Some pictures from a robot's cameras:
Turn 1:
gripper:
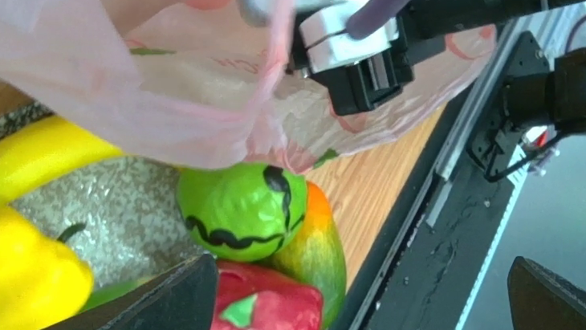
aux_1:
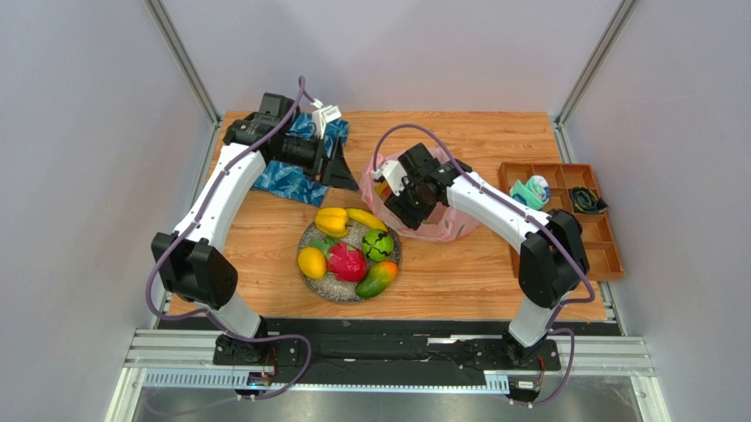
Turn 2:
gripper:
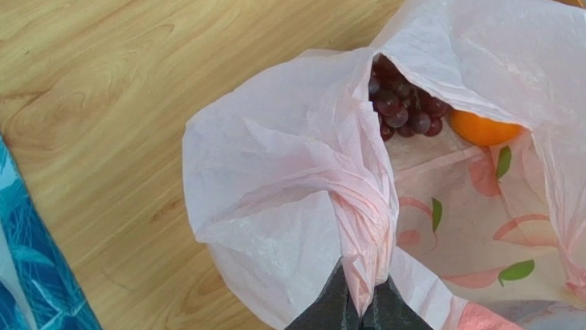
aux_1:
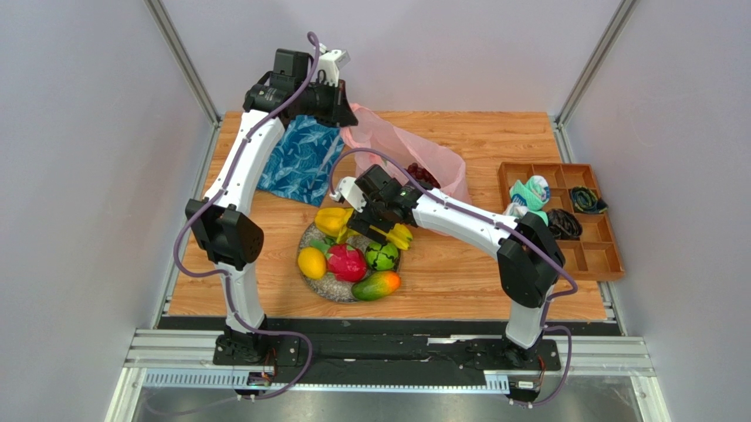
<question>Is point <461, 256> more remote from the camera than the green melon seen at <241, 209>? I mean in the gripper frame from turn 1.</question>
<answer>Yep</answer>
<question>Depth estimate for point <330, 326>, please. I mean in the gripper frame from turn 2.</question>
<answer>Approximately 9.3 centimetres.</answer>
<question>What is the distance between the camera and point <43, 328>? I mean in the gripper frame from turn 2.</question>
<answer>36.4 centimetres, roughly.</answer>
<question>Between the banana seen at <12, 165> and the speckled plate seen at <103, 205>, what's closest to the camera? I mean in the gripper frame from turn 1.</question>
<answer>That's the banana.</answer>
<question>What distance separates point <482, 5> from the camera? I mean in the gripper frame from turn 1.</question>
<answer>Its depth is about 21.7 centimetres.</answer>
